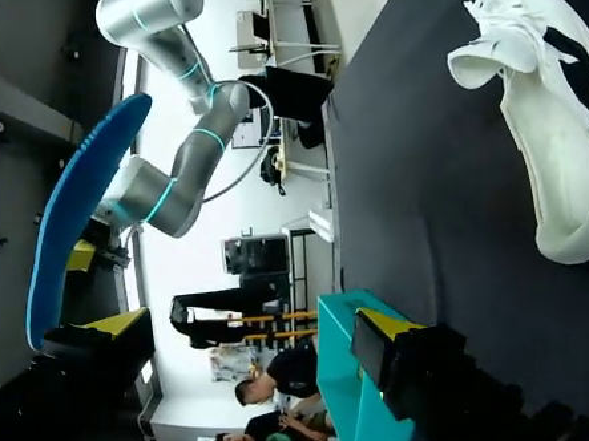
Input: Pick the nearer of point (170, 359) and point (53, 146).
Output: point (53, 146)
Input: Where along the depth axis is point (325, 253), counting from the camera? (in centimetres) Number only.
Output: 335
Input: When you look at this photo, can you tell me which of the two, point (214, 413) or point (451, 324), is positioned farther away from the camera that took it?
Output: point (214, 413)
